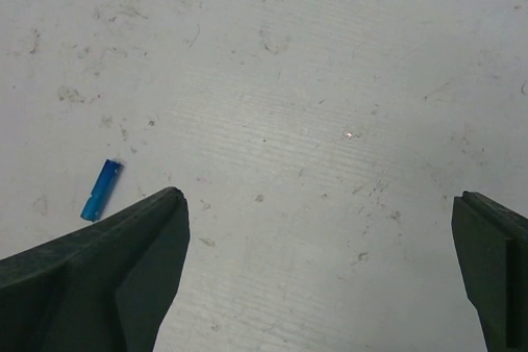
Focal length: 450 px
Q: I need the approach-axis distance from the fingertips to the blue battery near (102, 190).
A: About 8.8 centimeters along the axis.
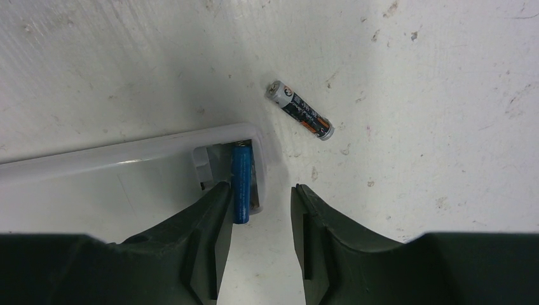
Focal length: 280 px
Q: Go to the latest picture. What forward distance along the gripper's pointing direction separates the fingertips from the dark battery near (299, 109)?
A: Approximately 2.1 centimeters.
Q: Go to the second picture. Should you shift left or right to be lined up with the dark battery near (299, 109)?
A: Right!
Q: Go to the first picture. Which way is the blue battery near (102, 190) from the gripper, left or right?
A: My answer: left.
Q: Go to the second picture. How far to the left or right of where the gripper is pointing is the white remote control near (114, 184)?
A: 6.8 centimeters left, more or less.
